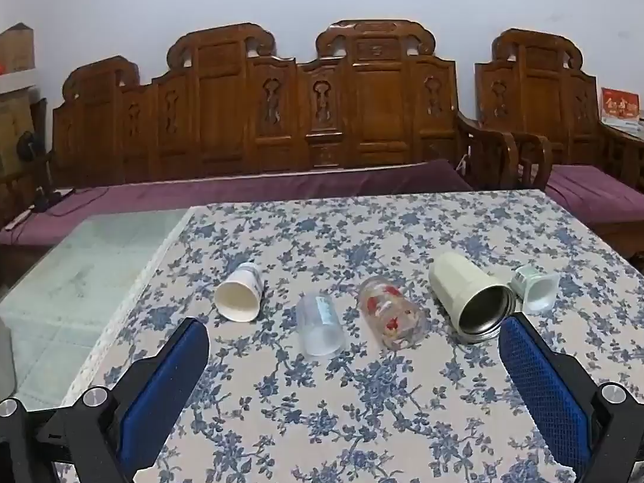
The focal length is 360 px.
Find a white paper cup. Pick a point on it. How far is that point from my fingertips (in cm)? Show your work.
Where the fingertips would meet: pixel (354, 311), depth ≈ 13.1 cm
White paper cup: pixel (238, 294), depth ≈ 49.7 cm
Forward = object depth − fingertip depth = 49.7 − 13.1 = 36.6 cm
Right of the fingertips ≈ -16.7 cm
Down from the fingertips ≈ 7.7 cm
Straight-line distance = √(forward² + right² + down²) = √(36.6² + (-16.7)² + 7.7²) = 41.0 cm
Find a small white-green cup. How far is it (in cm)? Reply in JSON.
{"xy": [534, 287], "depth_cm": 49.0}
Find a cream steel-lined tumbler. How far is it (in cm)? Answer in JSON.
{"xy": [470, 297], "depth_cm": 42.7}
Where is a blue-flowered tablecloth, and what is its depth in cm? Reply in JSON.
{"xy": [355, 434], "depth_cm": 33.5}
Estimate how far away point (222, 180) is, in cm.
145.0
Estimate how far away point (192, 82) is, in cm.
145.3
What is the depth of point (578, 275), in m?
0.576
